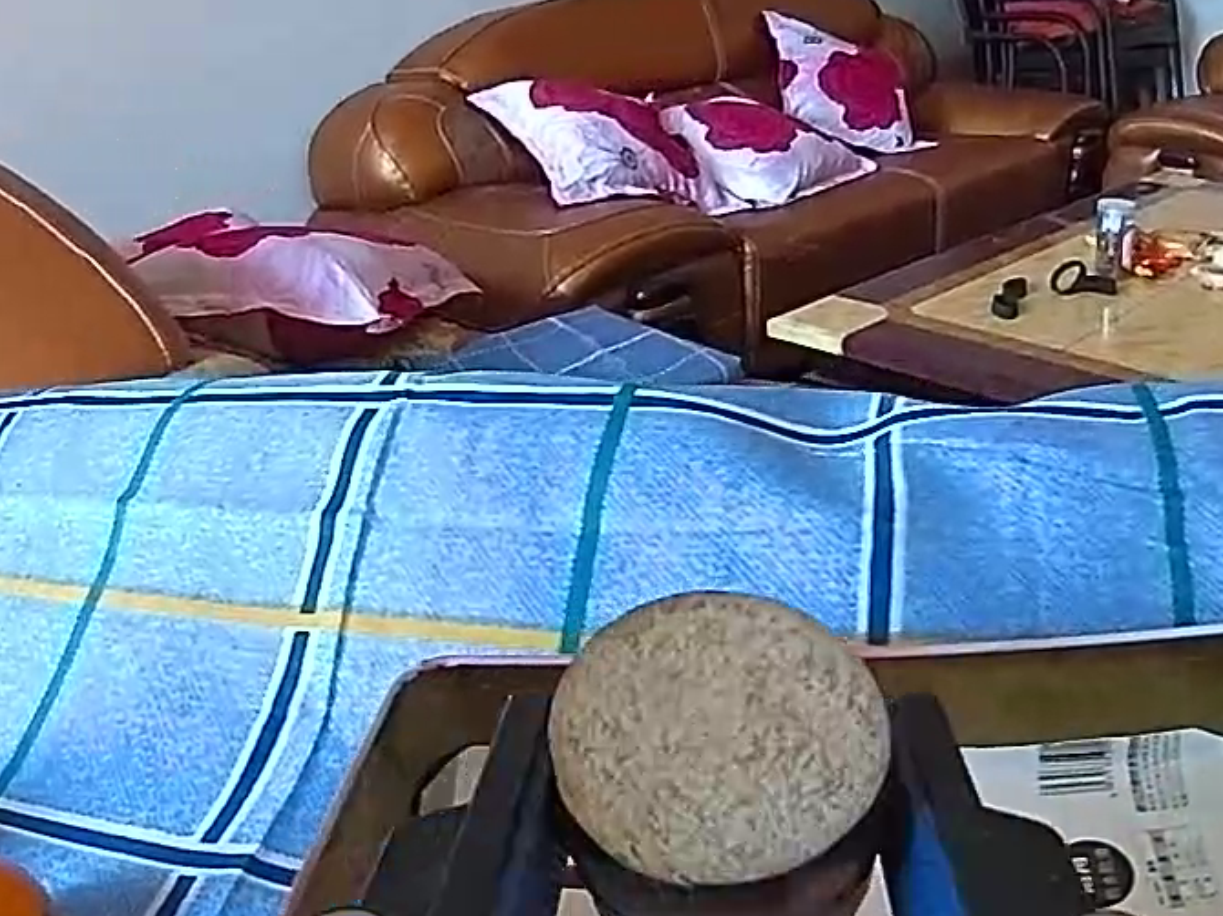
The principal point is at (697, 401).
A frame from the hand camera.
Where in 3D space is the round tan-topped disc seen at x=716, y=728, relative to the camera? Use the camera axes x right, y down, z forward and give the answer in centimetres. 0.0, 2.8, 10.3
